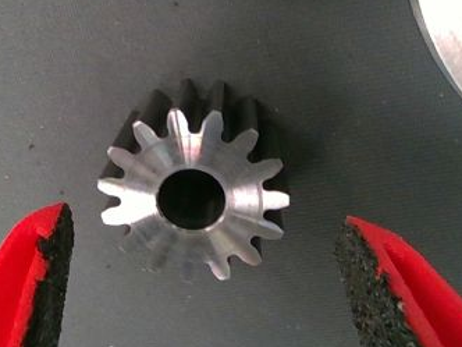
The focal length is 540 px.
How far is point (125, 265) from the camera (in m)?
0.15
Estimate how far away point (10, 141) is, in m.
0.15
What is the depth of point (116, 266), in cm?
15.1
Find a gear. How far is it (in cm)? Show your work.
Pixel: (188, 172)
Edge pixels: (108, 154), (289, 202)
Size in pixels = √((289 - 108)² + (202 - 154)²) = 187 px
Real size ≈ 3.9 cm
Distance = focal length · real size / size in pixels = 540 · 3.9 / 187 = 11.3 cm
